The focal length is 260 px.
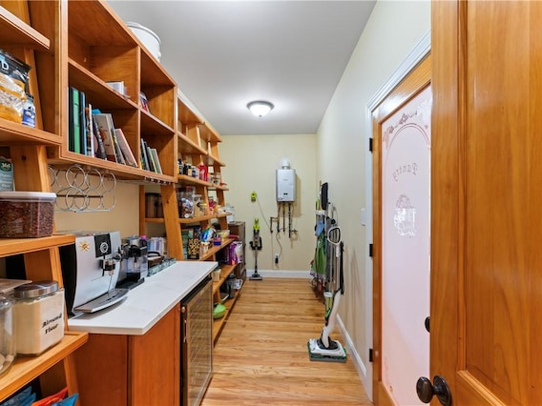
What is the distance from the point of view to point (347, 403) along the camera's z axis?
5.89 ft

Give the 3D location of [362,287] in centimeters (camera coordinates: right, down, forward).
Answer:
(73, 67, 205)

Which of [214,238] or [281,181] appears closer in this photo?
[214,238]

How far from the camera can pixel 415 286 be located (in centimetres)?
127

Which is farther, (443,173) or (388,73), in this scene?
(388,73)

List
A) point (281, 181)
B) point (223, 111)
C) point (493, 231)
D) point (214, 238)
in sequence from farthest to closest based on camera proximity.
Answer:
point (281, 181) → point (223, 111) → point (214, 238) → point (493, 231)

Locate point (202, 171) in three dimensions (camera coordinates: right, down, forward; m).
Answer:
(-0.75, -0.35, 2.78)

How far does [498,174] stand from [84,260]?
140 cm

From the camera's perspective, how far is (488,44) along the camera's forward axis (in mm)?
521

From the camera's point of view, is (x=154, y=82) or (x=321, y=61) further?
(x=321, y=61)

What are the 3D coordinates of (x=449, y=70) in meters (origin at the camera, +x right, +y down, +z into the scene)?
(0.44, -0.33, 0.63)

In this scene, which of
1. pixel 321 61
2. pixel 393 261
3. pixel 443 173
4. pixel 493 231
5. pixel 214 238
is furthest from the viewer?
pixel 214 238

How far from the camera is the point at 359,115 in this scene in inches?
83.6

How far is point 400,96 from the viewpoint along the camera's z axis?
4.68 ft

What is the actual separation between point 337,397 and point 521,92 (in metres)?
2.12

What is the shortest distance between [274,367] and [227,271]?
1.28 metres

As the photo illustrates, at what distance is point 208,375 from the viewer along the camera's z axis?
1.91 metres

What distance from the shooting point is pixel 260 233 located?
188 inches

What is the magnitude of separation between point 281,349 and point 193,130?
241 centimetres

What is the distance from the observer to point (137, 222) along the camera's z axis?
6.76 feet

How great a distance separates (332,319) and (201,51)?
263 cm

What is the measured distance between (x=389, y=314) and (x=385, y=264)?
299 millimetres

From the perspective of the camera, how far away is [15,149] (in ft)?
2.85
